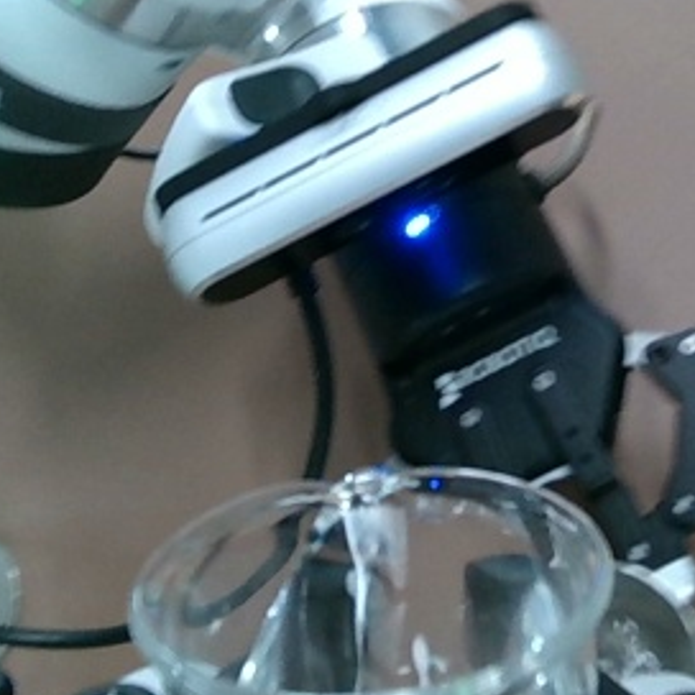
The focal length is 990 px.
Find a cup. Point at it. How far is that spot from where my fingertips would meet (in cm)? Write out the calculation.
Where the fingertips would meet: at (432, 622), depth: about 16.4 cm
Cup: at (369, 642), depth: about 14.6 cm
Ahead = object depth - fingertip depth = 14.6 - 16.4 = -1.8 cm
Right of the fingertips: about -0.8 cm
Down from the fingertips: about -0.3 cm
Total distance = sqrt(ahead^2 + right^2 + down^2) = sqrt((-1.8)^2 + (-0.8)^2 + (-0.3)^2) = 2.0 cm
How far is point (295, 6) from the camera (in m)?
0.284
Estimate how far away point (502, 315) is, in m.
0.280
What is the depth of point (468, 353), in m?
0.282
